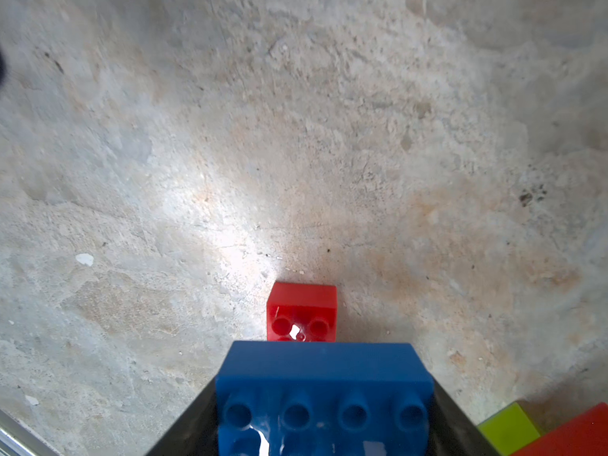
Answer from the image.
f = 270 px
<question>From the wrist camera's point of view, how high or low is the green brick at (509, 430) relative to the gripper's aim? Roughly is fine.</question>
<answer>Down by 66 mm.</answer>
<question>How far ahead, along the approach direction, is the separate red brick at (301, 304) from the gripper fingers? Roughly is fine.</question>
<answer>29 mm.</answer>
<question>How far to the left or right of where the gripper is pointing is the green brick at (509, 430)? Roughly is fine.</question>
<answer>Right by 103 mm.</answer>
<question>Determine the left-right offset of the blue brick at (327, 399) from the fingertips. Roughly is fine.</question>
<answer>Right by 2 mm.</answer>
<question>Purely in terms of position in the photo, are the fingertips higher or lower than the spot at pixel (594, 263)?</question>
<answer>Lower.</answer>
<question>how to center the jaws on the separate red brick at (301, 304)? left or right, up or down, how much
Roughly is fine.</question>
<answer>Left by 8 mm, up by 8 mm.</answer>
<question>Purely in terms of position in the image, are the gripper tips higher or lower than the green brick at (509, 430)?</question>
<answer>Higher.</answer>
